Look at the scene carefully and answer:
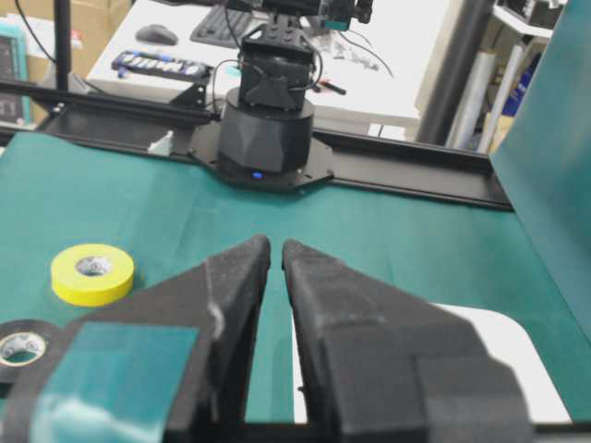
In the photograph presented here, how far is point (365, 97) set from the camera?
1.289 meters

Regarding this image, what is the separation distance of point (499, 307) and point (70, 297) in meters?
0.445

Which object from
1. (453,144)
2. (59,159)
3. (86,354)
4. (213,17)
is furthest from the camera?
(453,144)

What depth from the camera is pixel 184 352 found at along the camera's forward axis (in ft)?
0.265

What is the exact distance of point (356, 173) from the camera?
2.917 feet

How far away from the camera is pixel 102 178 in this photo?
2.456ft

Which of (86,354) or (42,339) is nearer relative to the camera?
(86,354)

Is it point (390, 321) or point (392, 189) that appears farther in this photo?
point (392, 189)

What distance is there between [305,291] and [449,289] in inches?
23.25

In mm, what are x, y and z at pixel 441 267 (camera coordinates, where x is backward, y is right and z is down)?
(-712, 178, 44)

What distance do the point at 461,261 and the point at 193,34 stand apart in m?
0.914

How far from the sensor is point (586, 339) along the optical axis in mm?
641

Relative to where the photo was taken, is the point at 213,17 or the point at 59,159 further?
the point at 213,17

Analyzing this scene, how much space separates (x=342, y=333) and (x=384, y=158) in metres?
0.889

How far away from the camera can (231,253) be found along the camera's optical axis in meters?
0.133

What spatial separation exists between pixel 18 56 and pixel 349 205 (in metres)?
1.707

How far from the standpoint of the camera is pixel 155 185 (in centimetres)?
75.8

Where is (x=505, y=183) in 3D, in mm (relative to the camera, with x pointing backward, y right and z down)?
(-919, 327, -72)

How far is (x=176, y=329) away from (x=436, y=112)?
108.92 inches

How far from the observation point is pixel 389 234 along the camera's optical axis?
0.754 metres

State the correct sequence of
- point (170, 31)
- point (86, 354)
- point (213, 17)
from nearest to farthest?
point (86, 354)
point (170, 31)
point (213, 17)

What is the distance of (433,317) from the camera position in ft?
0.300

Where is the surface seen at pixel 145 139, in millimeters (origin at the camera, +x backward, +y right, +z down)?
(-858, -209, -129)
